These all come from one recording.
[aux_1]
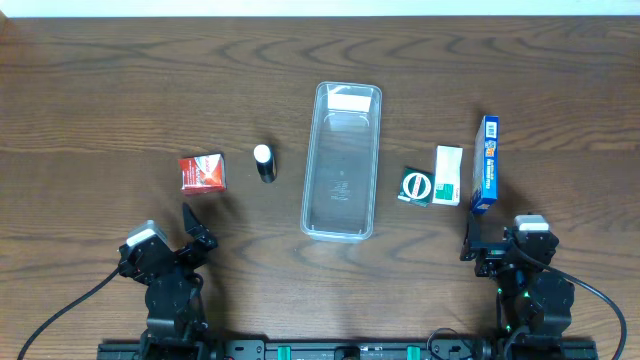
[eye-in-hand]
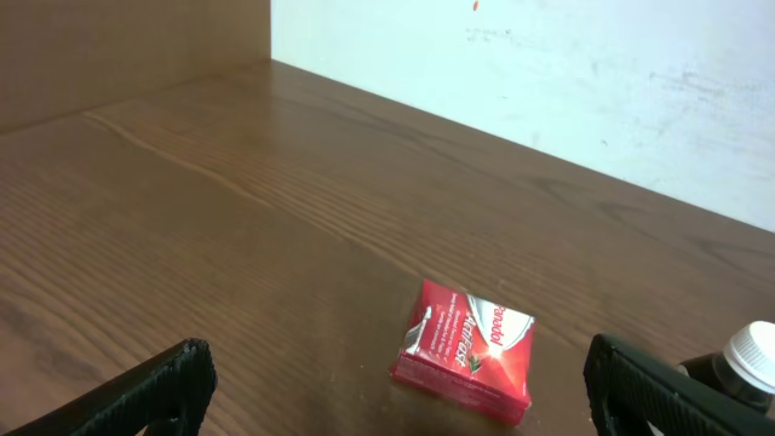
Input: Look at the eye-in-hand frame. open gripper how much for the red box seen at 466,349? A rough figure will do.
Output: 81 millimetres.
